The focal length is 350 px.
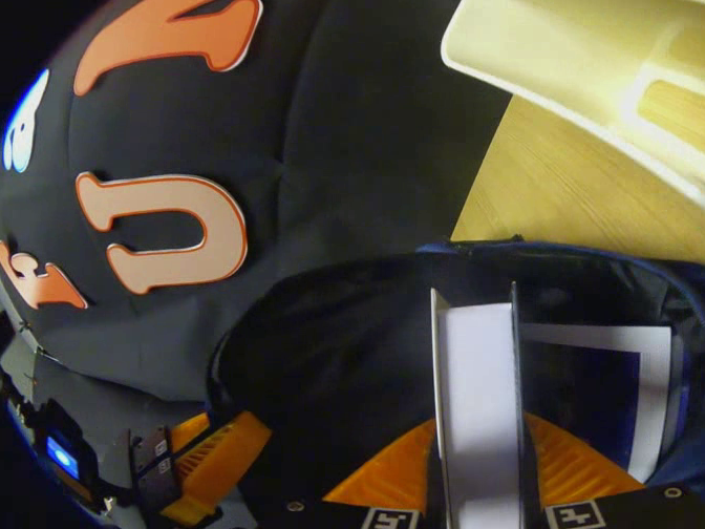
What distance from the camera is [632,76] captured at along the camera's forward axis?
0.559 feet

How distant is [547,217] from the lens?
34.4cm

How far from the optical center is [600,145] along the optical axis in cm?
25.5

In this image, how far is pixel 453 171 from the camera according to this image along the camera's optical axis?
49.9 centimetres

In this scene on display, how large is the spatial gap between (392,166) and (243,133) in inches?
8.87

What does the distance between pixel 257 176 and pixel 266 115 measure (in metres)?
0.101

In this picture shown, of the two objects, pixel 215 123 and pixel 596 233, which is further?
pixel 215 123

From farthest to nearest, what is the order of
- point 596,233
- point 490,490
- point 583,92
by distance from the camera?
point 596,233 → point 583,92 → point 490,490

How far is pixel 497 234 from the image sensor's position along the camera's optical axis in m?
0.455

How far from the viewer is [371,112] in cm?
41.3

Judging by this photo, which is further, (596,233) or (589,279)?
(596,233)

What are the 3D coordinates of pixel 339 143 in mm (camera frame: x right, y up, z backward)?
(-28, 186, -442)

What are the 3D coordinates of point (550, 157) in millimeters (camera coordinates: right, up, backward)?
(226, 151, -336)

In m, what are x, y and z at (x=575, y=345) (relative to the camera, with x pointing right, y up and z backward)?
(0.171, -0.074, -0.215)

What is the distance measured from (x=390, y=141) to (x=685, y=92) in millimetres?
373

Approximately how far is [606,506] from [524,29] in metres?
0.300

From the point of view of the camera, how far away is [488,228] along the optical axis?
48.4 centimetres

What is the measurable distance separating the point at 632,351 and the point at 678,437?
8.2 centimetres

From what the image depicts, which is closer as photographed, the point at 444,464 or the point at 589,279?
the point at 444,464

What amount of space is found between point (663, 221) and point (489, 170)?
32.5 centimetres

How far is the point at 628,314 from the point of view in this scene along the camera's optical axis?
0.574 feet

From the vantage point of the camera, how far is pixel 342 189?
49.9cm

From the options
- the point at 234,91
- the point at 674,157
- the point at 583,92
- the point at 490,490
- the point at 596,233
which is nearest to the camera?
the point at 490,490
